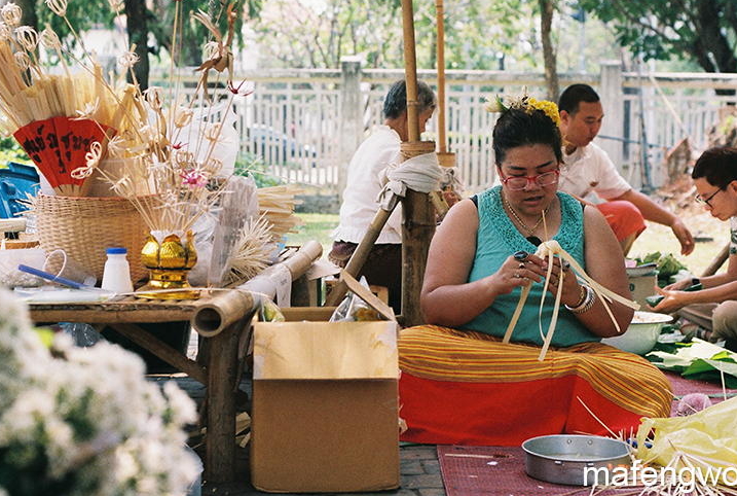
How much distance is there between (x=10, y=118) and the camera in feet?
9.44

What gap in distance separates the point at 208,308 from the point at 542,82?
9.33 m

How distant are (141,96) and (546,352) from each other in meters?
1.61

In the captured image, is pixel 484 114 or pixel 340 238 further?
pixel 484 114

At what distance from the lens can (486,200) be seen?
134 inches

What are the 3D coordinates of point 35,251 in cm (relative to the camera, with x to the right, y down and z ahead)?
(-104, 1, 287)

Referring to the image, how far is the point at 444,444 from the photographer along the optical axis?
125 inches

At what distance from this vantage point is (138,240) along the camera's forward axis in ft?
9.72

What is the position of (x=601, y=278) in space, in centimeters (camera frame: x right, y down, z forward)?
(82, 11, 322)

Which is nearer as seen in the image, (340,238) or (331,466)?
(331,466)

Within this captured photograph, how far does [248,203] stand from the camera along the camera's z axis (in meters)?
3.40

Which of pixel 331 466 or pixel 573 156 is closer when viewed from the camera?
pixel 331 466

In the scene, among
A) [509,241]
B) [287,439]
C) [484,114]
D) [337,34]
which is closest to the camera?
[287,439]

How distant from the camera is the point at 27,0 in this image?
744cm

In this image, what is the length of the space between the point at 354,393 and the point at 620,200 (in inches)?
134

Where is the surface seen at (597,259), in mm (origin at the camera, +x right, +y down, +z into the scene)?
(819, 42, 3255)

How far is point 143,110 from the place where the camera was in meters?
2.95

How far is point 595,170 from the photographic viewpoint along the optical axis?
17.1 ft

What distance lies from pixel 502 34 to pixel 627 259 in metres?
16.8

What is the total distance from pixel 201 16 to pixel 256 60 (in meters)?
23.0

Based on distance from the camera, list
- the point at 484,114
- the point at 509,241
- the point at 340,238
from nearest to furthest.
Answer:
the point at 509,241 → the point at 340,238 → the point at 484,114

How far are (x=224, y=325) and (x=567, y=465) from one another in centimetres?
107

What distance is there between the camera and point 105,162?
2990 millimetres
